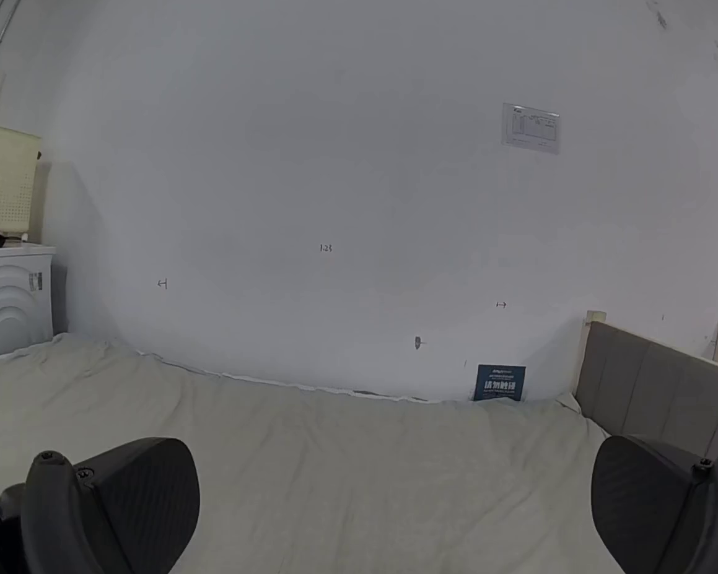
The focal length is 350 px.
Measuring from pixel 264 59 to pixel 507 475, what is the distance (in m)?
1.512

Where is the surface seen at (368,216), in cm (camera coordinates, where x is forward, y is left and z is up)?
(114.5, -3.1, 23.3)

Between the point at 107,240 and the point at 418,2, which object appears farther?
the point at 107,240

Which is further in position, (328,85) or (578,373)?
(328,85)

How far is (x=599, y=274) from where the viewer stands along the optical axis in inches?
42.53

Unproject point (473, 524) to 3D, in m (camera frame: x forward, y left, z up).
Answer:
(0.511, -0.189, -0.425)

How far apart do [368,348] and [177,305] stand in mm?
742

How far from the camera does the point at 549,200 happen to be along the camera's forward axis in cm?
107.7

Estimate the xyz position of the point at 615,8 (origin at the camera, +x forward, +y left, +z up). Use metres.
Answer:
(0.934, -1.108, 1.245)

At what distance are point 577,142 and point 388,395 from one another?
3.773ft

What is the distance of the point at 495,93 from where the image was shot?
105.6 cm

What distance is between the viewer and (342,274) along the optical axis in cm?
117.2

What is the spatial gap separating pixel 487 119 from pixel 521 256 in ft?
1.625

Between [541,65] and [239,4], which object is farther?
[239,4]

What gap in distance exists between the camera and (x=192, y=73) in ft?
3.784

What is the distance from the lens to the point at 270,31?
1106 mm

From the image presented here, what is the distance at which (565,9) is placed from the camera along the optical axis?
38.26 inches

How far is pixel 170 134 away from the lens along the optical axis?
1188 millimetres

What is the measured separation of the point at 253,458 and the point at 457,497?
0.425 metres

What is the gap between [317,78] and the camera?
111.1 centimetres

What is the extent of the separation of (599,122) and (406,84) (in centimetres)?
75.5
